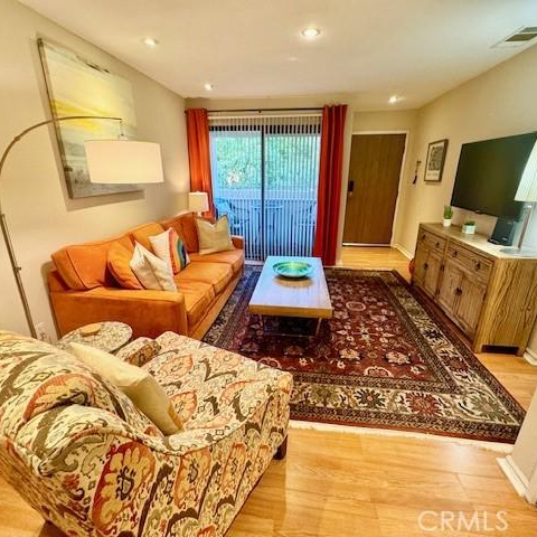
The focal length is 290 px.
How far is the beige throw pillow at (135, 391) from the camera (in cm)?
86.2
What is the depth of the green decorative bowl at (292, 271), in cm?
282.8
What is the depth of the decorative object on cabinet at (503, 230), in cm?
243.9
